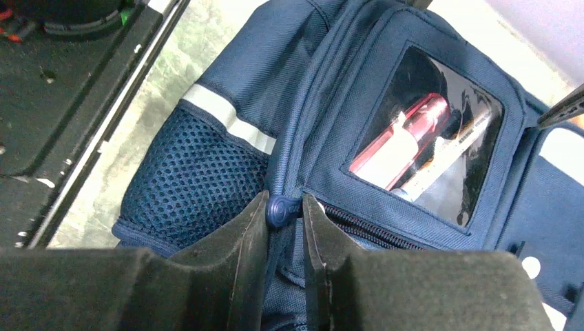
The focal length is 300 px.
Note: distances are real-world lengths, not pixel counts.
[INFO] the spot at (326, 173) ↔ the spot at (94, 205) distance: 12.2 cm
[INFO] closer to viewer the spot at (94, 205) vs the spot at (467, 107): The spot at (94, 205)
[INFO] direct distance the spot at (467, 107)–the spot at (500, 199): 6.3 cm
